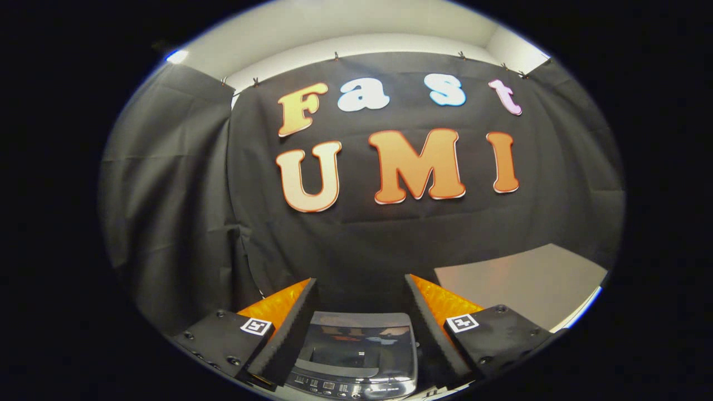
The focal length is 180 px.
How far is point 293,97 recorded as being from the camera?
0.766 metres

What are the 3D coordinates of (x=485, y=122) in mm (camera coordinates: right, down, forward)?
(577, -429, 600)

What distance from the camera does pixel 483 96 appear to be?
0.581 m

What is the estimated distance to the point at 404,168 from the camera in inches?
26.10

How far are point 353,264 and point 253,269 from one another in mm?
514

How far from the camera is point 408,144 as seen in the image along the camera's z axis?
25.81 inches

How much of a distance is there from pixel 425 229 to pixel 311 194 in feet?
1.641

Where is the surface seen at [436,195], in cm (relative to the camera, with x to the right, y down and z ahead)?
(29.2, -3.5, 65.4)

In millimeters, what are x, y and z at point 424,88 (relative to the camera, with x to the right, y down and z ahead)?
(304, -632, 651)

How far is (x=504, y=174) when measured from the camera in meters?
0.598

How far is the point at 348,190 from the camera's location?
712 millimetres

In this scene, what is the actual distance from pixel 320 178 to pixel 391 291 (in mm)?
663

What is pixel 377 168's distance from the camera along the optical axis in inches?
26.99

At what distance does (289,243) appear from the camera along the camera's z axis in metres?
0.793

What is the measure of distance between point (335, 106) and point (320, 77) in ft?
0.980

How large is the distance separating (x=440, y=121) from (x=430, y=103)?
0.127m

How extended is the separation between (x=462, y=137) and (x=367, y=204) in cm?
52.1

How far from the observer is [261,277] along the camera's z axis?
2.426ft
